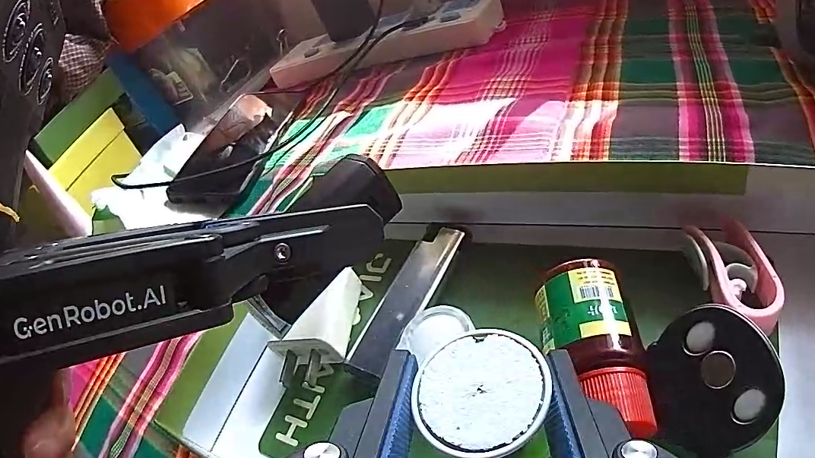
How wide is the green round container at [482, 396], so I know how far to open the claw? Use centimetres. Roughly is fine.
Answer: Roughly 3 centimetres
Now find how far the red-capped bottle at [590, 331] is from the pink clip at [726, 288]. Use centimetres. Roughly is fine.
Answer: Roughly 5 centimetres
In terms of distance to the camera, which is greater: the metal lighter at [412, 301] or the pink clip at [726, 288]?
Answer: The metal lighter
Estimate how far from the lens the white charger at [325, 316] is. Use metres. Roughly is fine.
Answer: Roughly 0.18 metres
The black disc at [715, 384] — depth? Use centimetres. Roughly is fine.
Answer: Roughly 11 centimetres
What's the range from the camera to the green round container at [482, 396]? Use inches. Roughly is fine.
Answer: Roughly 4 inches
